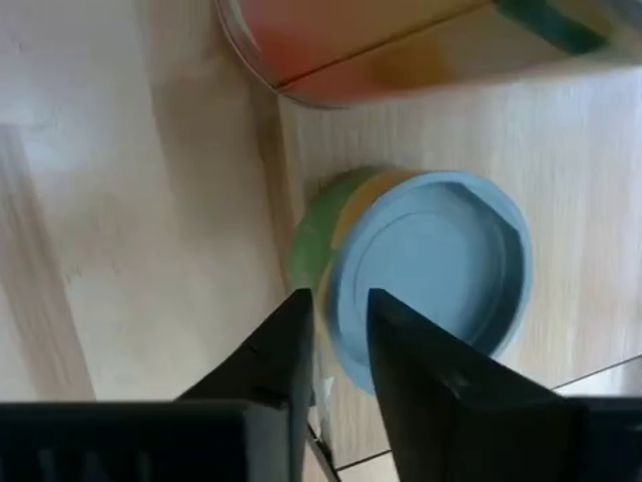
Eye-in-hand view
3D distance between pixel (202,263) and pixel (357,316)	79 mm
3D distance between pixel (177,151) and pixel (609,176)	169 mm
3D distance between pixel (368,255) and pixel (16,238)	122 mm
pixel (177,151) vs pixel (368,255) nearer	Pixel (368,255)
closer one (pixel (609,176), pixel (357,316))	Pixel (357,316)
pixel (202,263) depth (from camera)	172 mm
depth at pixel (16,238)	147 mm
